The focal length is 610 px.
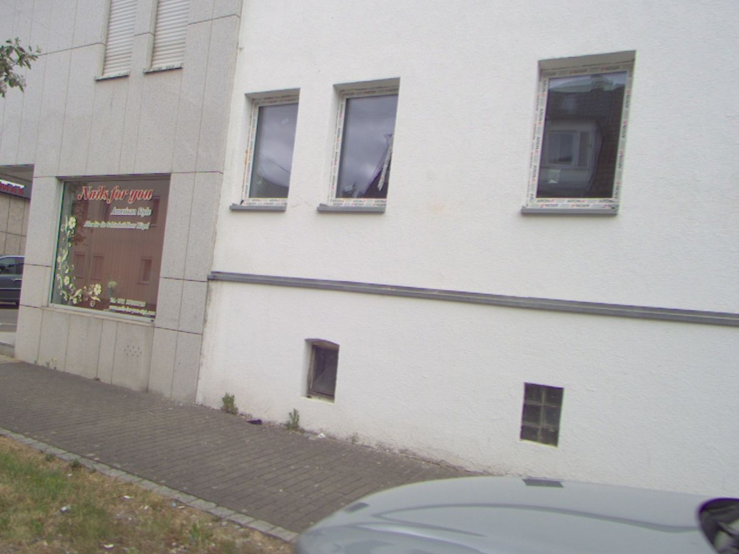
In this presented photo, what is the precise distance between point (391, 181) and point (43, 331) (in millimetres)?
5831

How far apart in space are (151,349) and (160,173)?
2234mm

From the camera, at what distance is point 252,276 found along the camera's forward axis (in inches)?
278

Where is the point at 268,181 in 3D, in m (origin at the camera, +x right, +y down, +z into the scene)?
(-1.36, -1.23, 8.08)

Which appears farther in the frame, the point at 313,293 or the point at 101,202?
the point at 101,202

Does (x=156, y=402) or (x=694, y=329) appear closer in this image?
(x=694, y=329)

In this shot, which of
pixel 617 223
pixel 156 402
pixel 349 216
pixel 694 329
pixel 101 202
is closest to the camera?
pixel 694 329

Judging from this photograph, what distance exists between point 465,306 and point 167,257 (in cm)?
391

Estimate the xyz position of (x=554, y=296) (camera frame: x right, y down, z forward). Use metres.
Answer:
(1.64, 0.19, 5.72)

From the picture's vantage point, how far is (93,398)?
7015 millimetres

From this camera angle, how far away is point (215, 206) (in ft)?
24.1

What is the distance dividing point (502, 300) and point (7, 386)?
5959 millimetres

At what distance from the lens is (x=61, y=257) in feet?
29.0

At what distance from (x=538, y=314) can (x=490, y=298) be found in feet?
1.53

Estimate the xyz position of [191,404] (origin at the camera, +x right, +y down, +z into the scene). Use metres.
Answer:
(-2.20, 1.51, 7.20)

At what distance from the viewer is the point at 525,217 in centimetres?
592

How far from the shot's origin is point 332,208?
22.8 ft

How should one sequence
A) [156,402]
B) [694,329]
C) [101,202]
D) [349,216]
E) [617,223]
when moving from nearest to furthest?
[694,329]
[617,223]
[349,216]
[156,402]
[101,202]

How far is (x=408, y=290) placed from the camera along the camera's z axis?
626 centimetres

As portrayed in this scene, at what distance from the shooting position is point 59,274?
882cm

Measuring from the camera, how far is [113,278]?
28.2 ft

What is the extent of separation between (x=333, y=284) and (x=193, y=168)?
2473mm

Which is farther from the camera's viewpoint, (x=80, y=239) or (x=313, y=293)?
(x=80, y=239)
